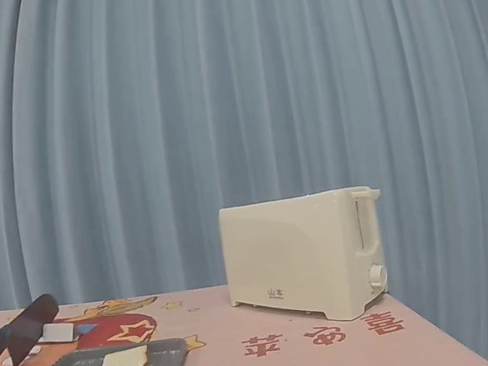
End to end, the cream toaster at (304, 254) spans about 23.8 cm.
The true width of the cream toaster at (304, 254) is 14.8 cm.
